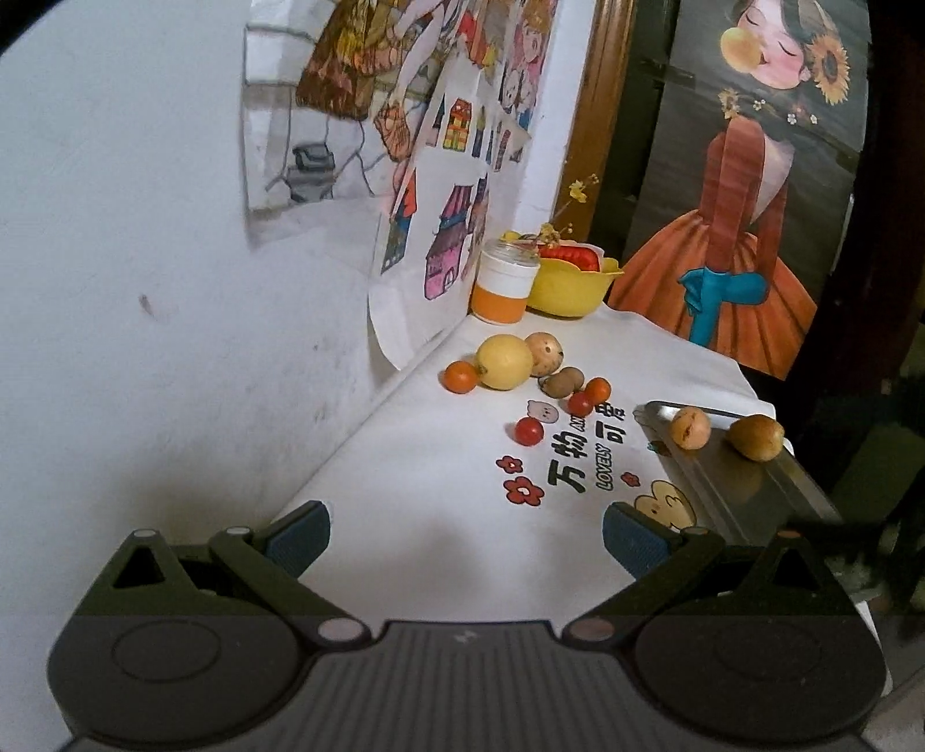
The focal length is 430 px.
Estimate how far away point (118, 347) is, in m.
0.109
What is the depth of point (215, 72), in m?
0.096
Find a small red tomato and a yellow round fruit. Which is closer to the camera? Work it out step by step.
Small red tomato: at (528, 432), depth ≈ 35.9 cm
Yellow round fruit: at (502, 358), depth ≈ 41.5 cm
Compare the depths: 35.9 < 41.5
Closer: small red tomato
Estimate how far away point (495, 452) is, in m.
0.348
